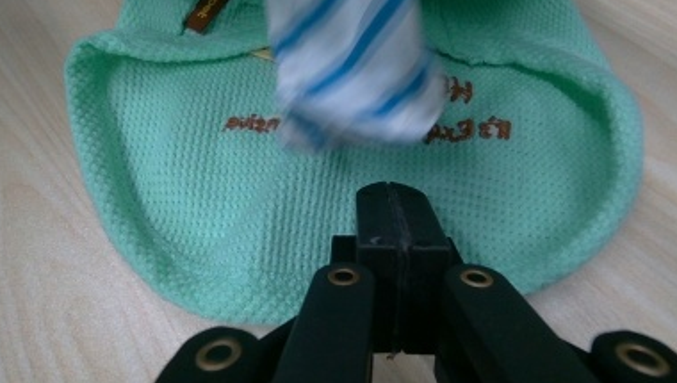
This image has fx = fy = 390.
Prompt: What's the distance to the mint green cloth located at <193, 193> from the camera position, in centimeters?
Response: 12.7 centimeters

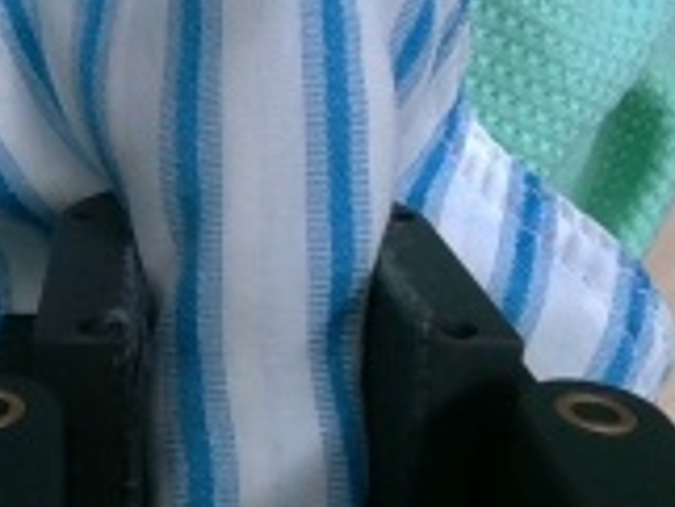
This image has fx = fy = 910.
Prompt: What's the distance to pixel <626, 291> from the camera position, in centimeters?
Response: 11.7 centimeters

